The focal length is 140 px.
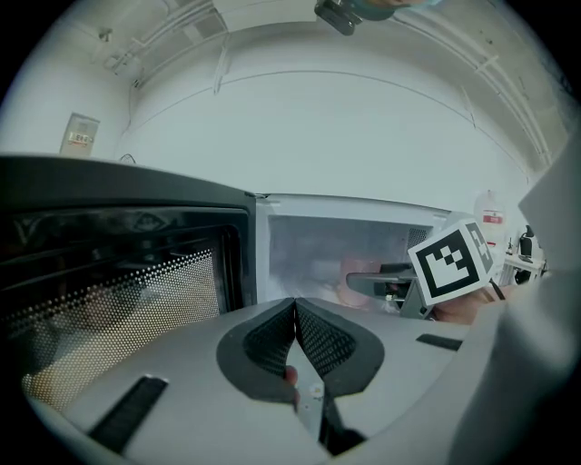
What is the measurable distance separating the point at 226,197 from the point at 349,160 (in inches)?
9.40

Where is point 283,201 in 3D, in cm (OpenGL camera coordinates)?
(-1.0, 4.2, -18.5)

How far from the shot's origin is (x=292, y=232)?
1.474ft

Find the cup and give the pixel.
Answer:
[358, 265]

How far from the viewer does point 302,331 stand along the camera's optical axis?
8.7cm

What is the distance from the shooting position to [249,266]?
17.1cm

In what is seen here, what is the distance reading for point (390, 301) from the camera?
0.479 ft

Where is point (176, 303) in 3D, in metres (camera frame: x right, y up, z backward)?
(-0.096, -0.060, -0.087)

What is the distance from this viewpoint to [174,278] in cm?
8.7

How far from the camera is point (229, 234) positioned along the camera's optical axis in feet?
0.46

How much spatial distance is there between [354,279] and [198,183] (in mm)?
222

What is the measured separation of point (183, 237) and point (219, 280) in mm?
67

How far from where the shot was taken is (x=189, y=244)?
9.9 centimetres

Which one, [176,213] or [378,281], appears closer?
[176,213]

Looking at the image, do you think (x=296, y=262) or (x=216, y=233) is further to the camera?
(x=296, y=262)

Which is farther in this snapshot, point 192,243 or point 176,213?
point 192,243

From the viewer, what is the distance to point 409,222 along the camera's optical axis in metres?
0.17

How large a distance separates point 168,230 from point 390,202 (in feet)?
0.81
